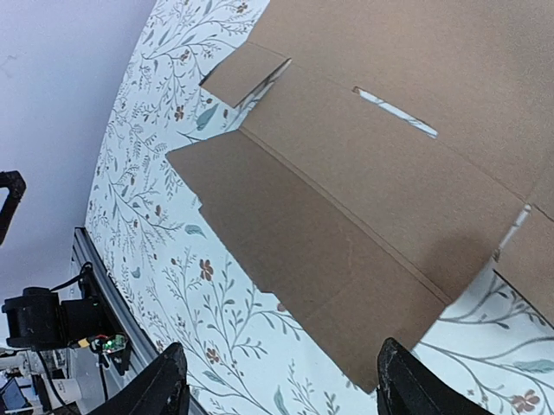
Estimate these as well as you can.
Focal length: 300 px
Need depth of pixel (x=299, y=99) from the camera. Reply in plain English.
0.196 metres from the camera.
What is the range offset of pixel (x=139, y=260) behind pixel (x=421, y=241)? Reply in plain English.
Around 0.175 metres deeper.
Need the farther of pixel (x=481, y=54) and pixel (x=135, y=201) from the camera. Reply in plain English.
The farther one is pixel (x=135, y=201).
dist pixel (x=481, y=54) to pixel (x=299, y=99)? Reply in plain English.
That's roughly 0.124 metres.
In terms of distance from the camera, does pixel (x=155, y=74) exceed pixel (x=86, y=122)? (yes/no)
no
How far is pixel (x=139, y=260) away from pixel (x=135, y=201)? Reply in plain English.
About 0.073 metres.
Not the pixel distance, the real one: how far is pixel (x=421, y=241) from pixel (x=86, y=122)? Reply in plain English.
roughly 0.538 metres
